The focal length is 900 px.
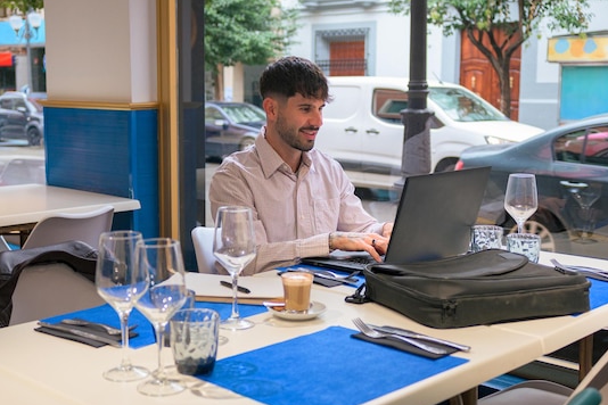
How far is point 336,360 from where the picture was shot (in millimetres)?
1910

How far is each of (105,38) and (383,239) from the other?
2.54 metres

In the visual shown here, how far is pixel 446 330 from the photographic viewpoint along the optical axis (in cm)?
216

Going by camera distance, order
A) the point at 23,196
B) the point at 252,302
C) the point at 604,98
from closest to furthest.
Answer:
the point at 252,302
the point at 604,98
the point at 23,196

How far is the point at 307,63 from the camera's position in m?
3.36

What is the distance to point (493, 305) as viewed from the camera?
87.6 inches

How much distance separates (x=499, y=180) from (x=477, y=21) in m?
0.72

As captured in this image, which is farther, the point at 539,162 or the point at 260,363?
the point at 539,162

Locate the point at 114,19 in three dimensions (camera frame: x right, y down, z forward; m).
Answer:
(-1.00, -0.96, 4.74)

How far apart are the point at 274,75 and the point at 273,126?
189 mm

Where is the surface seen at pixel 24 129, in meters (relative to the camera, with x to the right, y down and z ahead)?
(-1.73, -0.46, 5.56)

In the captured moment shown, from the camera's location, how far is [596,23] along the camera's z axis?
3.79m

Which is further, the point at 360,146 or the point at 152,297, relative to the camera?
the point at 360,146

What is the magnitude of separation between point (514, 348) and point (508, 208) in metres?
1.04

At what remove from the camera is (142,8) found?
187 inches

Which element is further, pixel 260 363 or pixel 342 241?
pixel 342 241

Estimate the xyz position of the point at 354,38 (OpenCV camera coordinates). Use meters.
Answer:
(0.25, -0.80, 4.40)

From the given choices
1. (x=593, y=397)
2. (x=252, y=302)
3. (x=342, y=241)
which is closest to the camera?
(x=593, y=397)

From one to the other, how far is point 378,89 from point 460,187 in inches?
72.8

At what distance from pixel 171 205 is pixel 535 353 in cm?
312

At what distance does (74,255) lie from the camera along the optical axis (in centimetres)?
261

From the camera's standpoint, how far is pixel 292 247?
9.72ft

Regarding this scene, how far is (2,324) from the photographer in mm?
2487
